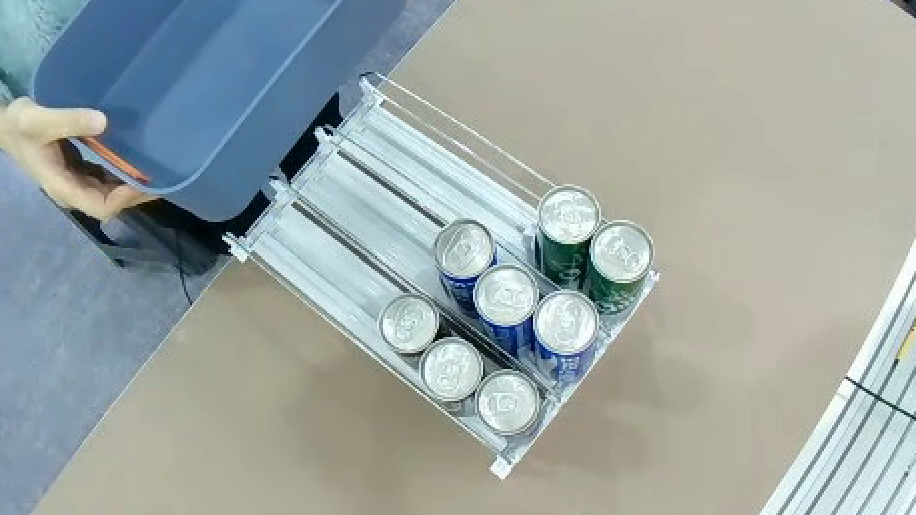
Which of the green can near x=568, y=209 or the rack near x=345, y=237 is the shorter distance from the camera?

green can

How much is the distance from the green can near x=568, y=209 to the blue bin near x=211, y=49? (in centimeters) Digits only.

35.2

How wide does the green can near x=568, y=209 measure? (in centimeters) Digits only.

4.4

